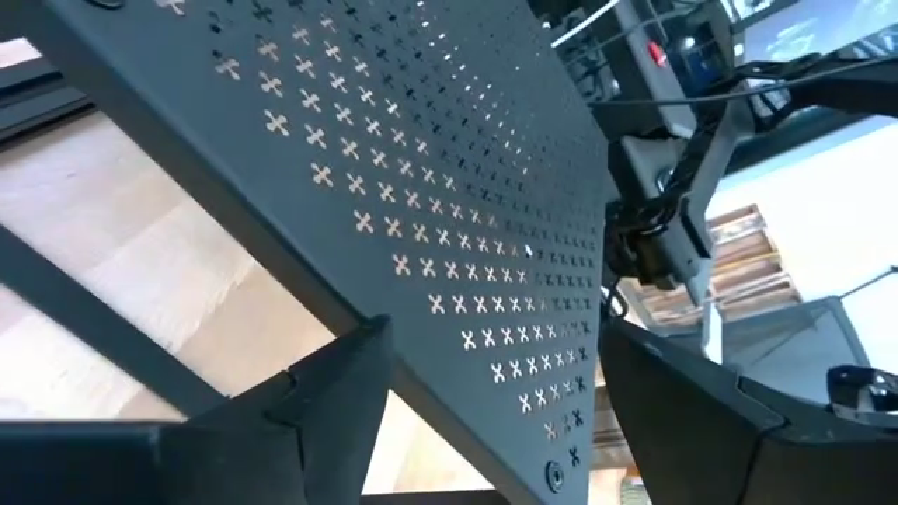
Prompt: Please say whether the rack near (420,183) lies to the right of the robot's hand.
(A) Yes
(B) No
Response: (B)

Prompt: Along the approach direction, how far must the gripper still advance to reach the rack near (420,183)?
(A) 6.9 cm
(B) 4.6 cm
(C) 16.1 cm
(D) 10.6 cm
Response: (B)

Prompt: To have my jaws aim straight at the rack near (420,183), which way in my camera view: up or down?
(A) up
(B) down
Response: (A)

